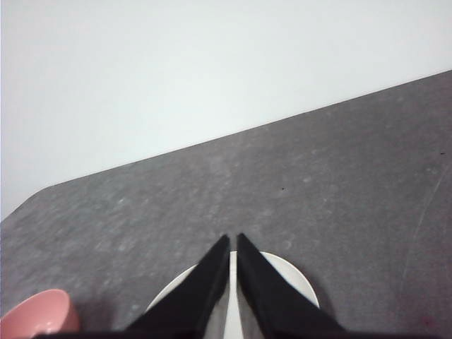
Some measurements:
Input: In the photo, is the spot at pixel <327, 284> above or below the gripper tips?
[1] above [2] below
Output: [2]
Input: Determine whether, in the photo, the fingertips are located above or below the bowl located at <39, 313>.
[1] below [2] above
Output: [2]
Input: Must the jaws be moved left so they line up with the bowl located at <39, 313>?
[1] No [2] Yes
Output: [2]
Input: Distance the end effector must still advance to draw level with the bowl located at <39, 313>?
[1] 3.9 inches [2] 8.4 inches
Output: [2]
